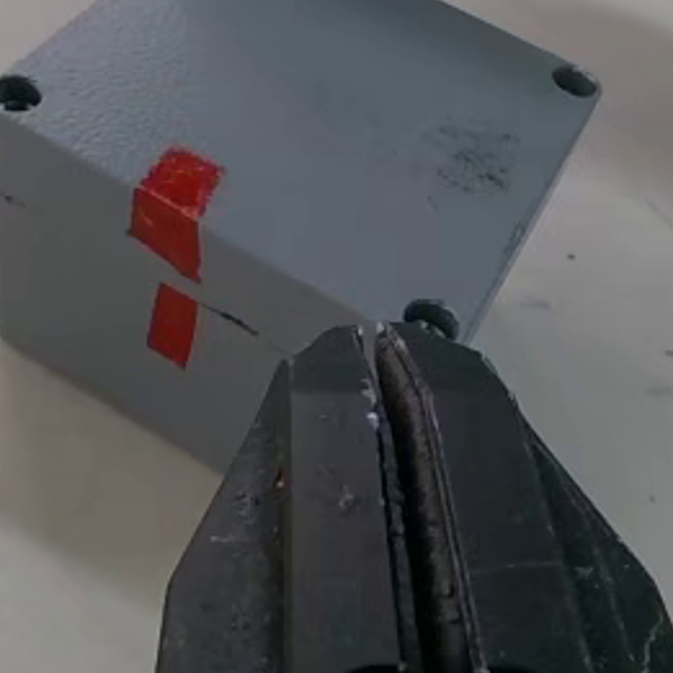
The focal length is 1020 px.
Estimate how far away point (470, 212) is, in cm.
14.9
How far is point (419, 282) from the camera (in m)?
0.139
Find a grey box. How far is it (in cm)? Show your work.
Pixel: (385, 137)
Endpoints: (21, 63), (481, 314)
Size in pixels = sqrt((481 - 21)^2 + (314 - 63)^2) = 524 px
Actual size ≈ 7.7 cm
Distance = focal length * actual size / size in pixels = 1020 * 7.7 / 524 = 15.0 cm
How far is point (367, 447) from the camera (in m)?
0.072
